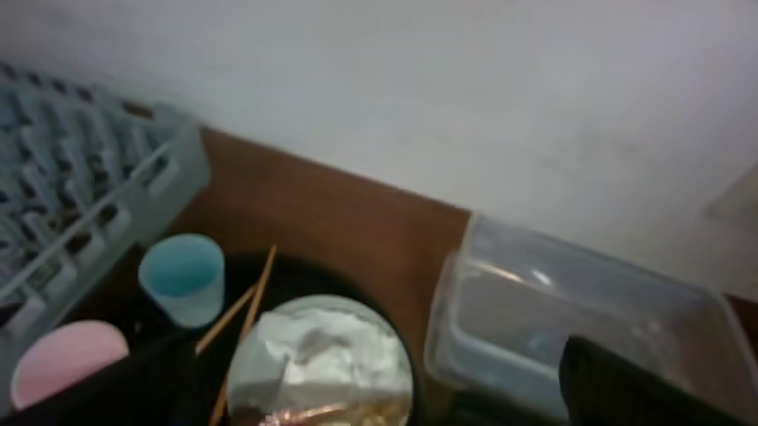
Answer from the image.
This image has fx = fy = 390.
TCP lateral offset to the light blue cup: 20.7 centimetres left
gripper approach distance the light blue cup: 27.5 centimetres
